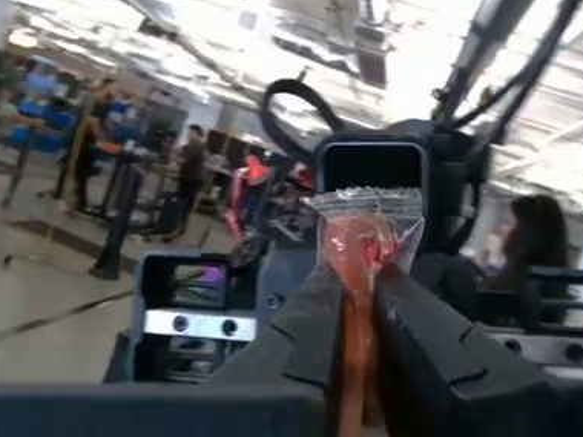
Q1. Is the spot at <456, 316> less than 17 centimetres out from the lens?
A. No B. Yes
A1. B

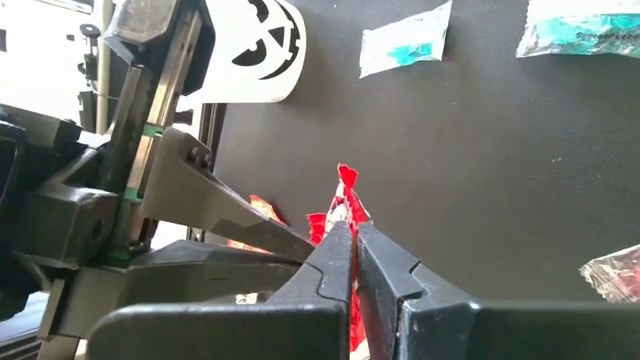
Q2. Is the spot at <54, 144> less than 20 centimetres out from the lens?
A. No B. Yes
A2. B

